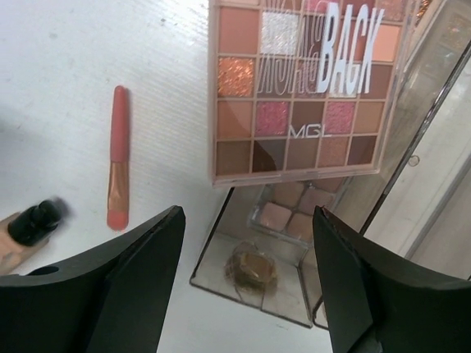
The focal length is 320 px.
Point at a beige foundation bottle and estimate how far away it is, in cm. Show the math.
Location: (25, 231)
Edge pixels: (10, 216), (36, 251)
Apparent size = √((36 - 10)² + (251 - 216)²) = 44 px
Actual size ≈ 3.1 cm
Depth = focal length × actual size / apparent size = 320 × 3.1 / 44 = 22.5 cm
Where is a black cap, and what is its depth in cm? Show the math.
Location: (40, 219)
Edge pixels: (26, 210), (45, 236)
Apparent size = √((45 - 26)² + (236 - 210)²) = 32 px
Actual size ≈ 2.2 cm
Depth = focal length × actual size / apparent size = 320 × 2.2 / 32 = 22.0 cm
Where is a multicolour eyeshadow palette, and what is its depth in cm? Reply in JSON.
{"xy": [308, 50], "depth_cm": 14.6}
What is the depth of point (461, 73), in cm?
21.6
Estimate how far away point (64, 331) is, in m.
0.062
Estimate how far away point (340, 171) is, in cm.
18.0
